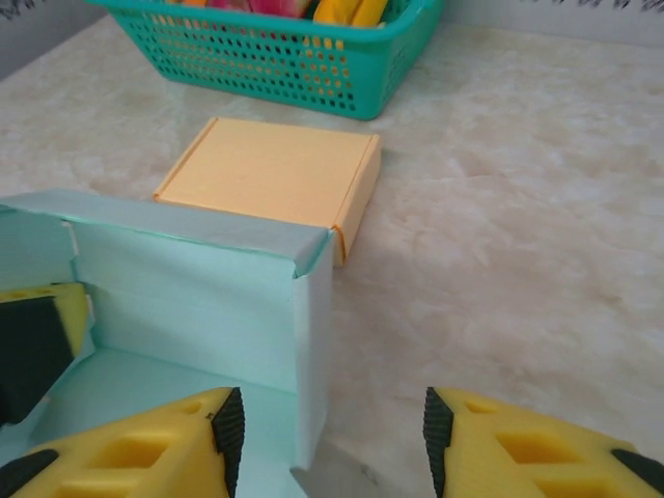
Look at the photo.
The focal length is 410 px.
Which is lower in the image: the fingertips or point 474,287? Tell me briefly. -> In the image, the fingertips appear lower than point 474,287.
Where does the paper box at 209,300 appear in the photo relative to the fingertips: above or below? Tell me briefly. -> In the photo, the paper box at 209,300 is above the fingertips.
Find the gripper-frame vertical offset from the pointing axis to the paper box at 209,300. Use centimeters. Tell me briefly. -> Shift 4 centimeters down.
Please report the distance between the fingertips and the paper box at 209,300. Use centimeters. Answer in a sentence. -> The Euclidean distance from the gripper fingertips to the paper box at 209,300 is 13 centimeters.
